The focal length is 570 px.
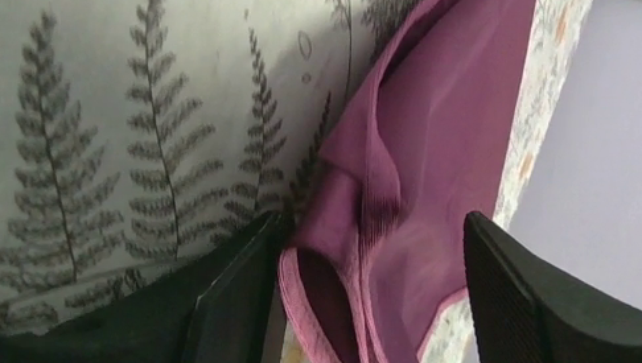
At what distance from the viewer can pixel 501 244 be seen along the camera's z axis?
11.1cm

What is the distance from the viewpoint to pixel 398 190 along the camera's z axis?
0.16 metres

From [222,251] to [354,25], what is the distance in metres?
0.08

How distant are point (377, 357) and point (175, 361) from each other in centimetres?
11.0

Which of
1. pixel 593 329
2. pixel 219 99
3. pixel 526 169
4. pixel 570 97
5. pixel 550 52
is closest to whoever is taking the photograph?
pixel 593 329

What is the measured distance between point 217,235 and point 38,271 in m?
0.04

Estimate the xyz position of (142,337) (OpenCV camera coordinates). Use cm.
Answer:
(-2.0, 1.8, 6.8)

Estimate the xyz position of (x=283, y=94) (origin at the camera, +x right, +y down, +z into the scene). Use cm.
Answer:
(-0.9, -2.1, 13.6)

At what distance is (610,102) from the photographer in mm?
790

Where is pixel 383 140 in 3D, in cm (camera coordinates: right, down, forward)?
(1.8, -1.2, 16.3)

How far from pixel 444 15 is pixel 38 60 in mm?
151

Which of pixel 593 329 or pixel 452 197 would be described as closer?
pixel 593 329

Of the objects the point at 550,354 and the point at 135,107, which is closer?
the point at 550,354

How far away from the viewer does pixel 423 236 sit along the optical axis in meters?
0.22

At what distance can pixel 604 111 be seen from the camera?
79.1 cm

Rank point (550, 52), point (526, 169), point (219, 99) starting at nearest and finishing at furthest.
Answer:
point (219, 99) < point (550, 52) < point (526, 169)

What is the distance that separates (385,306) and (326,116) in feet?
0.22

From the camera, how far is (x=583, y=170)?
79.0 centimetres

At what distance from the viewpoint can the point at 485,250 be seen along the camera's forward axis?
11.0 cm

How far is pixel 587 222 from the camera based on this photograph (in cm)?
77.6

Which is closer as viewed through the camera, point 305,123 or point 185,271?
point 185,271

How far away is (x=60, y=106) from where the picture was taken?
0.280 feet
